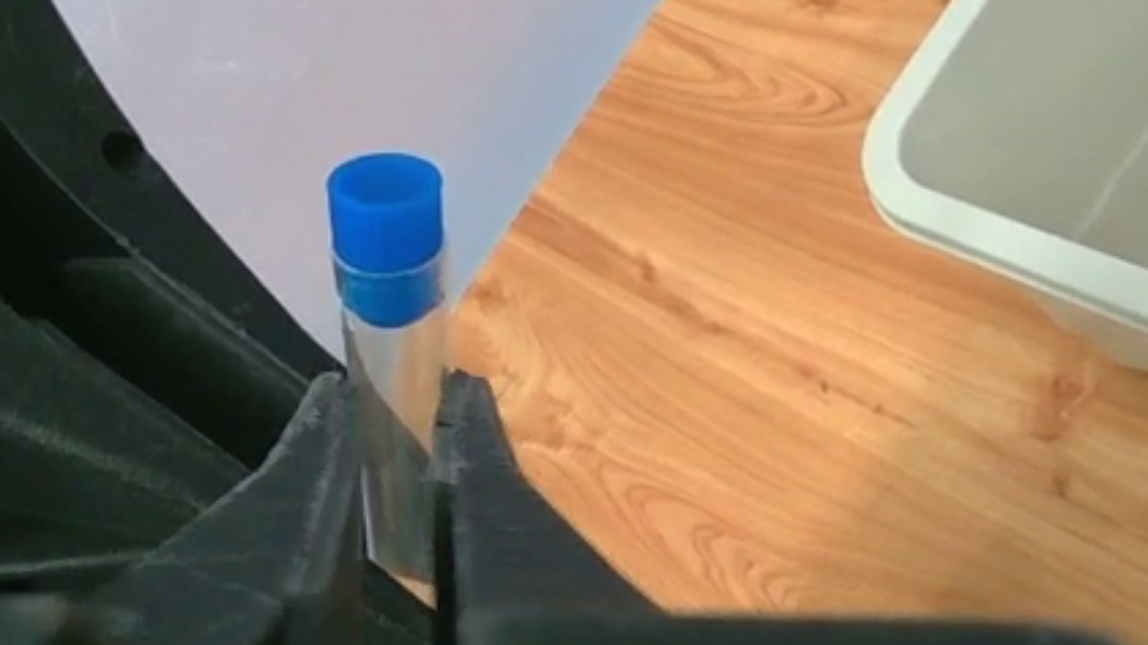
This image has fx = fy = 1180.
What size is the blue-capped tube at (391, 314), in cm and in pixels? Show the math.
True span ~ 5.5 cm
Opposite edges: (383, 153), (405, 579)
Apparent span = sqrt((405 - 383)**2 + (579 - 153)**2) = 427 px
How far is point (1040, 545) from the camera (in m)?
0.404
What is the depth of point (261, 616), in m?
0.076
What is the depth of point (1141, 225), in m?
0.415
